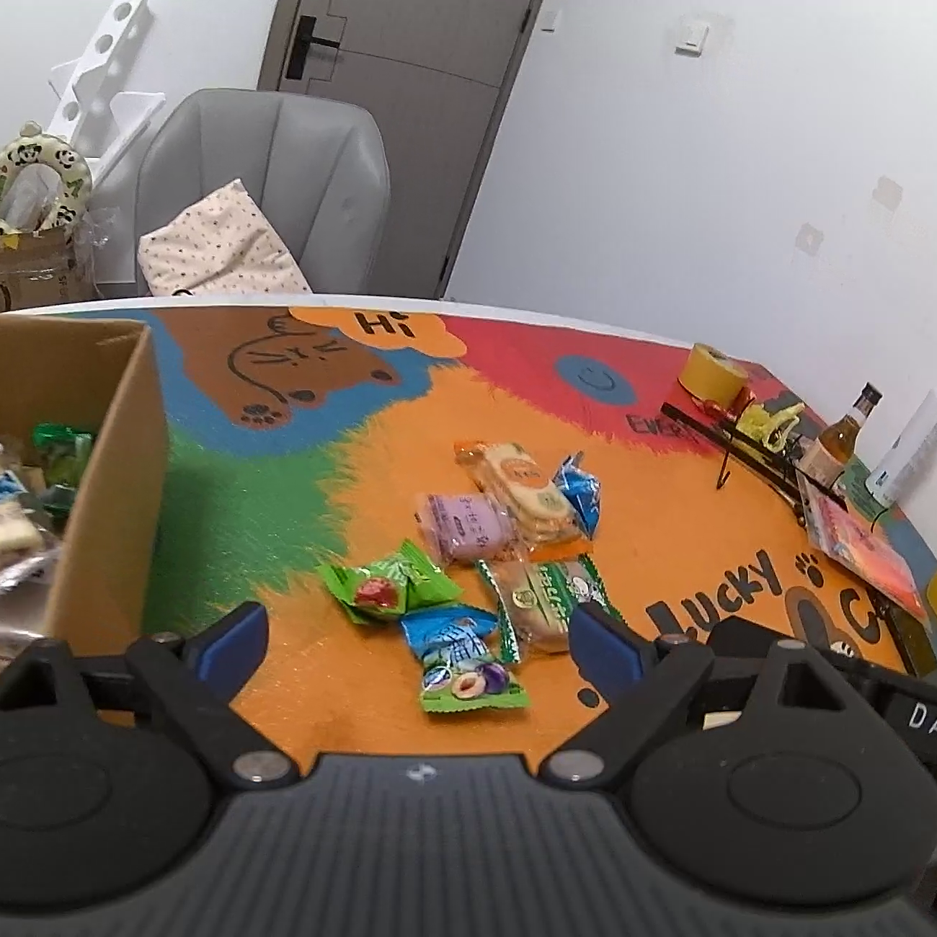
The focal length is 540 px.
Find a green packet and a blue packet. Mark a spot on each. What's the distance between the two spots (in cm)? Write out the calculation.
Green packet: at (398, 584), depth ≈ 25.0 cm
Blue packet: at (575, 483), depth ≈ 34.2 cm
Offset in the image plane ≈ 12.1 cm
Depth offset = 34.2 - 25.0 = 9.2 cm
Straight-line distance = √(offset in the image plane² + depth offset²) = √(12.1² + 9.2²) = 15.2 cm
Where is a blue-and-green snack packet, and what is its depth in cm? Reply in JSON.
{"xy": [463, 678], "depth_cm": 23.1}
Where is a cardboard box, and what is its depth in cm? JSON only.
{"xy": [58, 378], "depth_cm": 22.6}
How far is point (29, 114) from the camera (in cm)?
105.8
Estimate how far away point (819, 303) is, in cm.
74.2
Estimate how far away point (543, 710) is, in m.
0.25
